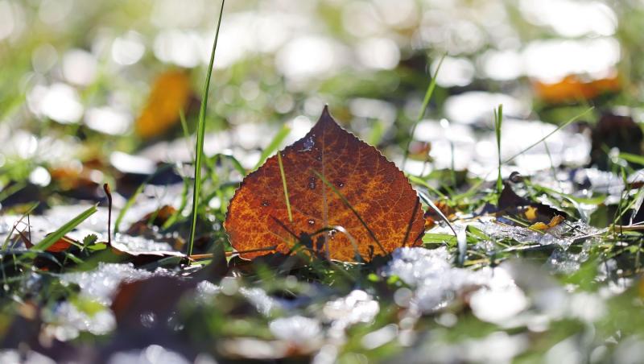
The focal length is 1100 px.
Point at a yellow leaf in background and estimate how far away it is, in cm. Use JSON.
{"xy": [164, 104], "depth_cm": 58.0}
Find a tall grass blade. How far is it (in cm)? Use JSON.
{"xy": [498, 144], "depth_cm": 34.8}
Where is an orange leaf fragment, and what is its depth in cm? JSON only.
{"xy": [325, 202], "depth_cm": 32.2}
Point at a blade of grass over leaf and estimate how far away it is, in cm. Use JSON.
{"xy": [422, 110], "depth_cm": 36.7}
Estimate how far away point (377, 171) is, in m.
0.319
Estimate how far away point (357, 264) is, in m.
0.315
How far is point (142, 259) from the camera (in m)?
0.325
